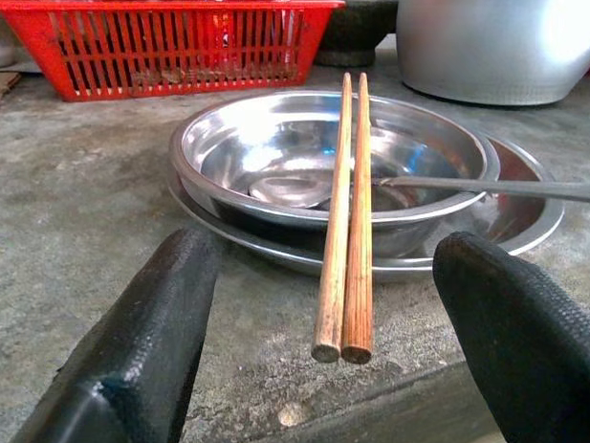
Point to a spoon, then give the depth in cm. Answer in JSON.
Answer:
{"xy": [483, 187], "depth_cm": 14.3}

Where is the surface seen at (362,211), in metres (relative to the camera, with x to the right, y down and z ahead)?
(0.020, -0.003, 0.116)

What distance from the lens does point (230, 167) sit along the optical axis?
21.2 cm

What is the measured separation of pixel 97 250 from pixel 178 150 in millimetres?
60

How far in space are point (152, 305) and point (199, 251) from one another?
2.4 centimetres

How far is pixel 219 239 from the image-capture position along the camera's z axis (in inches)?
7.37

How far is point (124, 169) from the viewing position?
9.80 inches

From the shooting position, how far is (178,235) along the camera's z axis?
3.63 inches

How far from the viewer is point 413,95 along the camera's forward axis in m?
0.418

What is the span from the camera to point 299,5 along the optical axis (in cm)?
36.4

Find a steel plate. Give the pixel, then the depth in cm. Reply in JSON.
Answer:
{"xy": [525, 219], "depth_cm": 16.6}

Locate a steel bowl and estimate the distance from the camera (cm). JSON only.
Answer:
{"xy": [272, 146], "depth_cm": 22.8}

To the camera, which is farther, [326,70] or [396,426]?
[326,70]

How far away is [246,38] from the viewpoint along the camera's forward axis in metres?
0.381

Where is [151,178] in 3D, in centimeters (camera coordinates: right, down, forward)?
(-8.9, -2.7, 23.9)

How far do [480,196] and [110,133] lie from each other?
27.2 cm

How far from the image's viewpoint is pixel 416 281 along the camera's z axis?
167mm

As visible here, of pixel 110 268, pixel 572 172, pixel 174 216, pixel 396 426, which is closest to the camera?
pixel 396 426

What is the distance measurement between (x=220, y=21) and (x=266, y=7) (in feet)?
0.146

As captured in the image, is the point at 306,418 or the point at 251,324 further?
the point at 251,324
